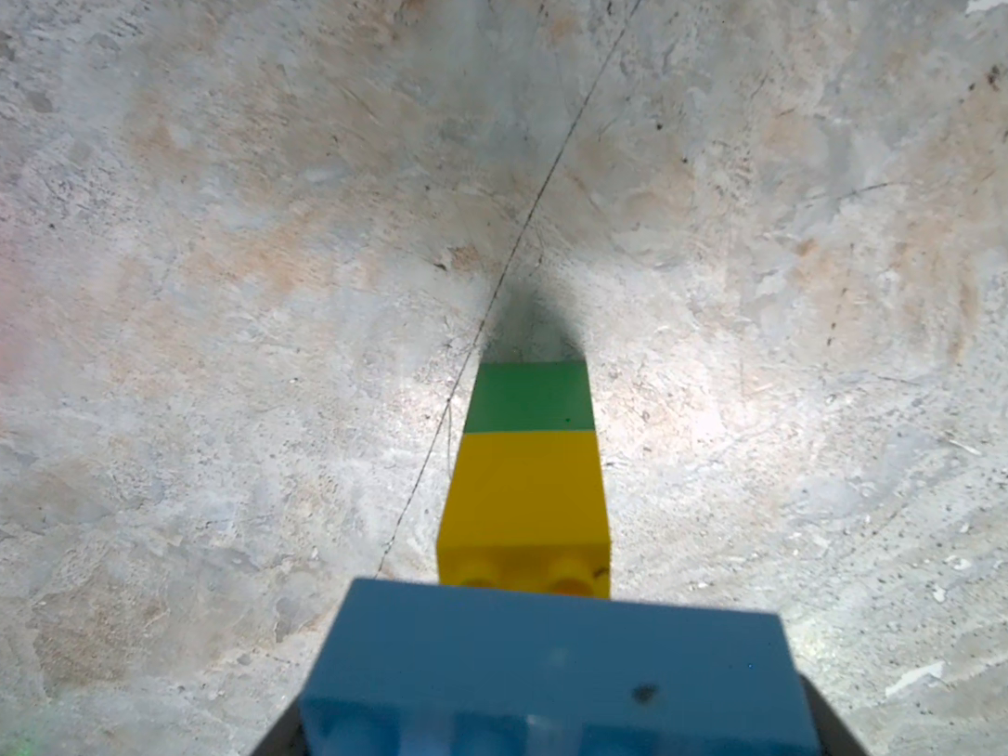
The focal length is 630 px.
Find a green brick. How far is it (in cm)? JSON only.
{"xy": [523, 396], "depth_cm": 16.3}
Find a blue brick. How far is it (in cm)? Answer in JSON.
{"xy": [541, 736], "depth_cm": 7.4}
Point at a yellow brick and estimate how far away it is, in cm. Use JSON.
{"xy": [523, 524], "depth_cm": 11.9}
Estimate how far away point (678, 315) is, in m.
0.176
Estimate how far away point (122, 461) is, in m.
0.192
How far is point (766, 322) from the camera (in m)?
0.177
